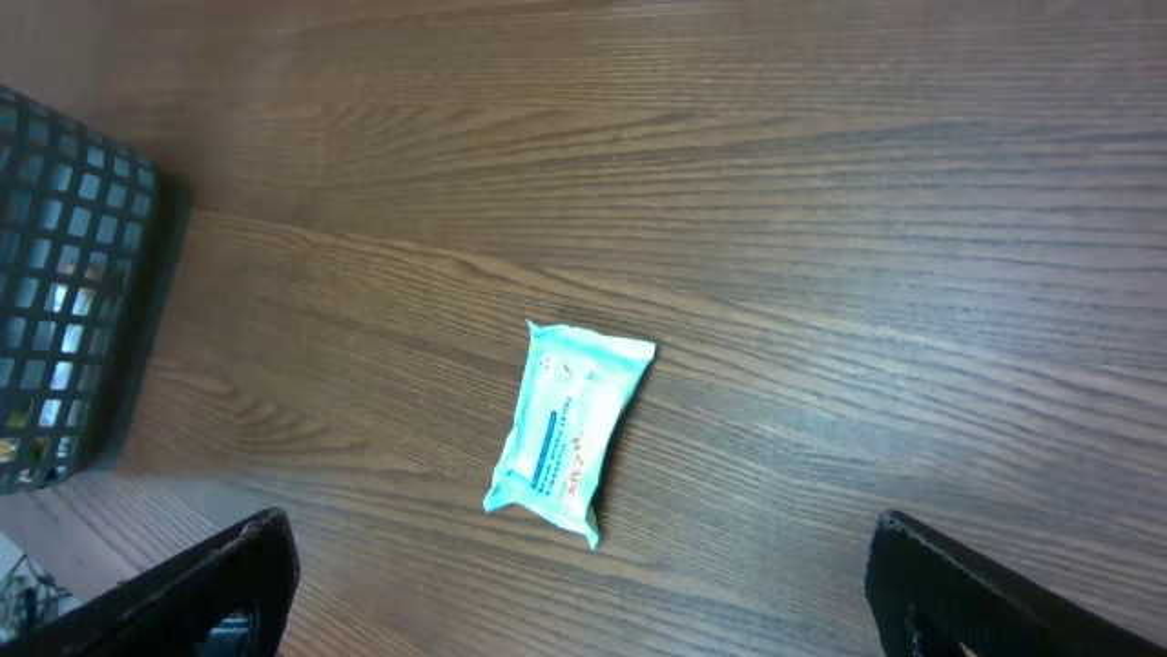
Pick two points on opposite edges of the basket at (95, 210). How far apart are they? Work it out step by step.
True size ~ 33.4 cm
Edges: (94, 132), (94, 466)
Apparent size = 466 - 132 = 334 px
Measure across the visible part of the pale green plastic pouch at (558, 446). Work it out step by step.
True size ~ 11.7 cm
Edges: (539, 513), (593, 333)
Apparent size = sqrt((593 - 539)**2 + (513 - 333)**2) = 188 px
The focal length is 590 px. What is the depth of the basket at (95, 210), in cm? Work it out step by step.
Depth = focal length * true size / apparent size = 590 * 33.4 / 334 = 59.0 cm
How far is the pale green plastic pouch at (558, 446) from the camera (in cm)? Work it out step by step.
Depth = focal length * true size / apparent size = 590 * 11.7 / 188 = 36.7 cm
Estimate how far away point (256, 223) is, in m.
0.585
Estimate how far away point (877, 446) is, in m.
0.312
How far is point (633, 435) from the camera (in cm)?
37.3
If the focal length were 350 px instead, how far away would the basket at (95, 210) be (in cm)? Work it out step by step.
Depth = focal length * true size / apparent size = 350 * 33.4 / 334 = 35.0 cm
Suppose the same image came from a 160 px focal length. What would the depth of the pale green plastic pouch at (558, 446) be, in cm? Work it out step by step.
Depth = focal length * true size / apparent size = 160 * 11.7 / 188 = 10.0 cm
